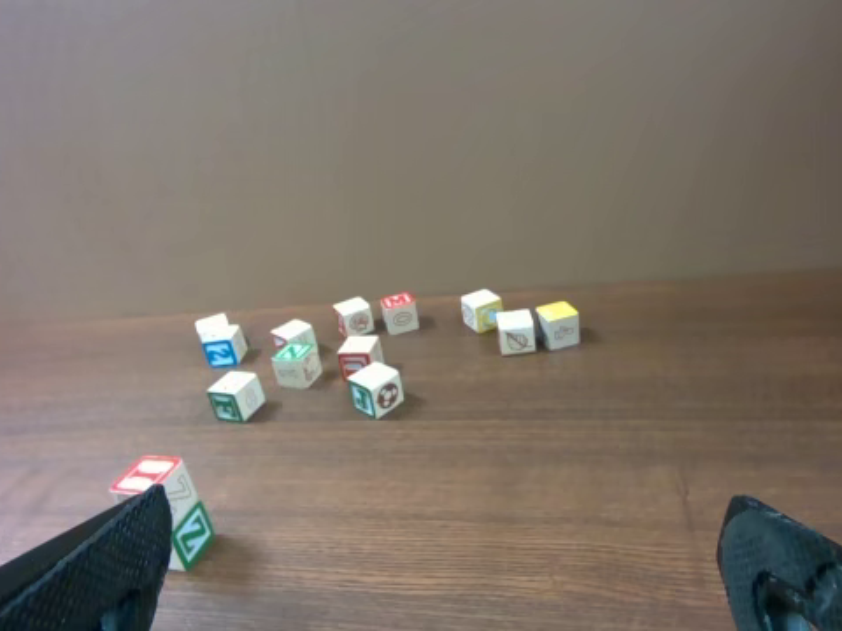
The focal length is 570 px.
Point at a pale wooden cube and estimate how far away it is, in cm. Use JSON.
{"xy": [374, 382], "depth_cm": 44.2}
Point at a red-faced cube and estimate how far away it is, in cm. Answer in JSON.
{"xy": [358, 351], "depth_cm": 48.9}
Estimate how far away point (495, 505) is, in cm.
34.7
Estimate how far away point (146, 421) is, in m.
0.49
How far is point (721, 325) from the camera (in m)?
0.51
